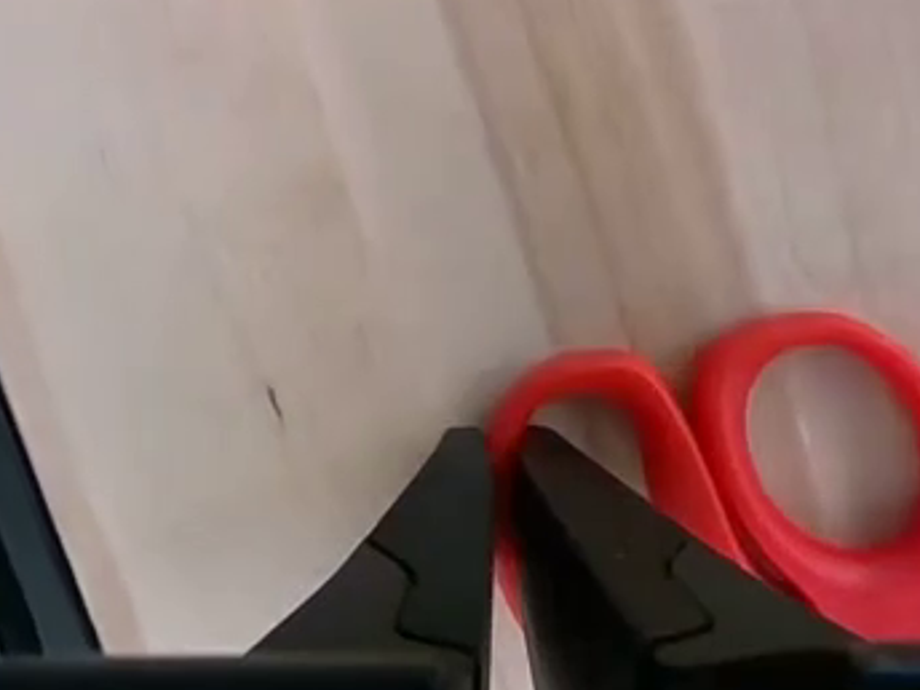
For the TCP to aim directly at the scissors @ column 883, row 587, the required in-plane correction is 3.8 centimeters to the right and 0.3 centimeters down.
